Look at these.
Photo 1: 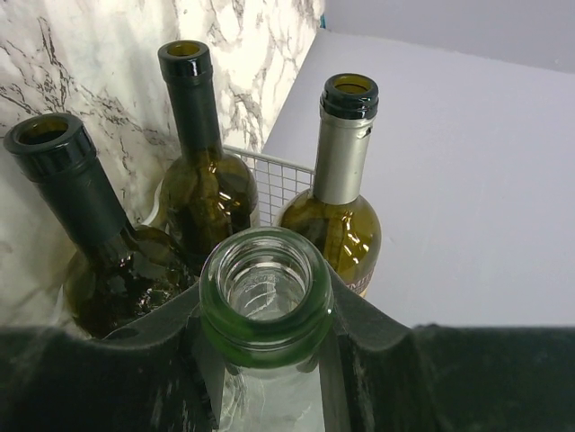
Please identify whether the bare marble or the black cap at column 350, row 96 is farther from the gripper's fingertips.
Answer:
The bare marble
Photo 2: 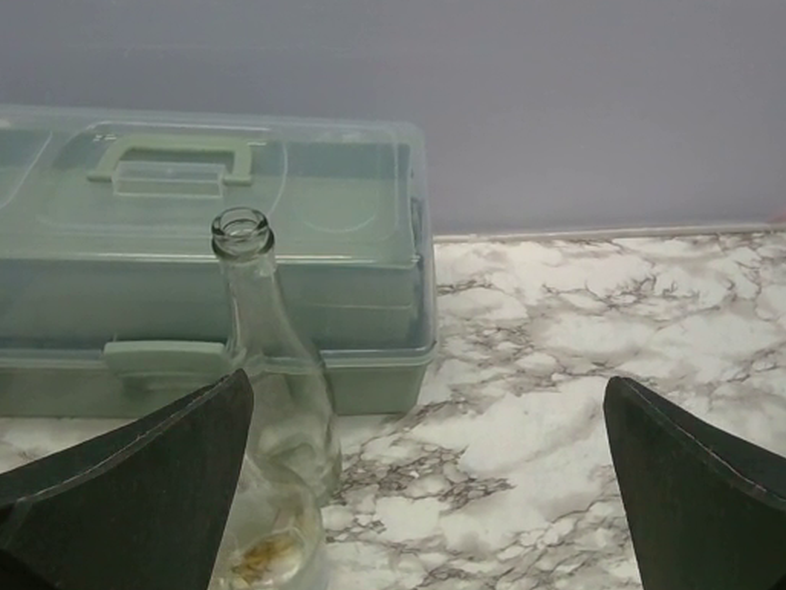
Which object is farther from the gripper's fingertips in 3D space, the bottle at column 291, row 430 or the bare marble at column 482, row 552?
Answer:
The bare marble
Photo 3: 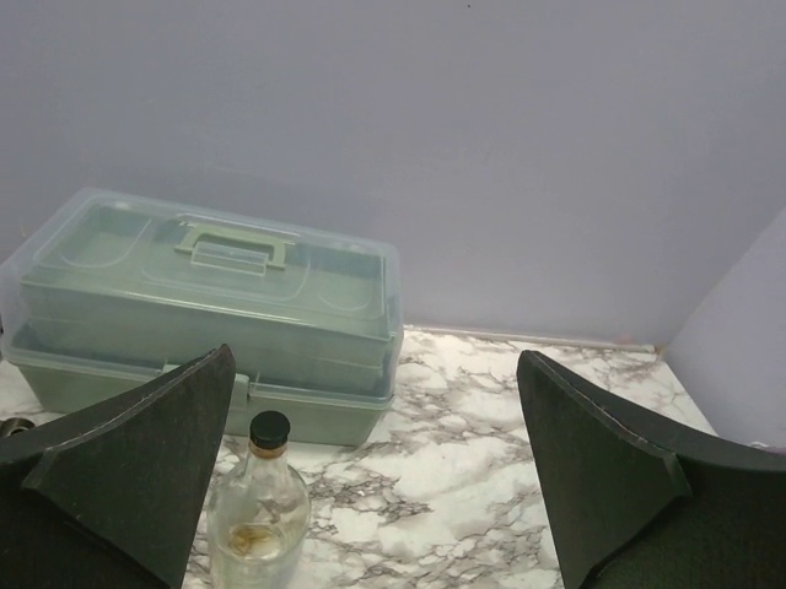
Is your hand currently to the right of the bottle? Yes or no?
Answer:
Yes
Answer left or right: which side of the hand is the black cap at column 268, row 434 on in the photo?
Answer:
Left
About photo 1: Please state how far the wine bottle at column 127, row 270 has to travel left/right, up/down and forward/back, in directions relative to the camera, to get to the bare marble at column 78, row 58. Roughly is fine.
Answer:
Left: 3 cm, up: 12 cm, forward: 0 cm
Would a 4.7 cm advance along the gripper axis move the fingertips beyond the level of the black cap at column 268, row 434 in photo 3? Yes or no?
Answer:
No
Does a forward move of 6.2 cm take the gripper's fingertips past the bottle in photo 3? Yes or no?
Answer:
Yes
